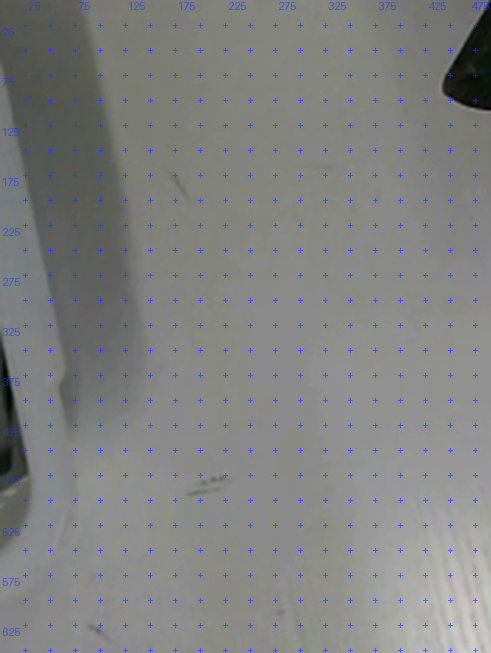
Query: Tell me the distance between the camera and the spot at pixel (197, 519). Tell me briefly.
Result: Looks like 0.387 m.
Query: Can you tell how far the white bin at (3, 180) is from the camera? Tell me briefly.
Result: It's about 0.296 m away.
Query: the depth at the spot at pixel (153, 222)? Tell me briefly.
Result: Around 0.391 m.
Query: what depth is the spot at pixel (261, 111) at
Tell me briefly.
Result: Roughly 0.382 m from the viewpoint.
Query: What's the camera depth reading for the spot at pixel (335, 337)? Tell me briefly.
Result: About 0.376 m.
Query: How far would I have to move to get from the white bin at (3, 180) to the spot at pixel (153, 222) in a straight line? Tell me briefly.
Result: Approximately 0.101 m.
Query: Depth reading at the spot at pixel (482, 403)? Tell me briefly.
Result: Looks like 0.364 m.
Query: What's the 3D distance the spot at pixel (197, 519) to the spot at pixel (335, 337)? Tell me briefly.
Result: The distance is about 0.091 m.
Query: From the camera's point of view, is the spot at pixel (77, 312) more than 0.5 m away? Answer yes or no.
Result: no
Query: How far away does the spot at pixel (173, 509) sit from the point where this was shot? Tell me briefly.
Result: Around 0.389 m.
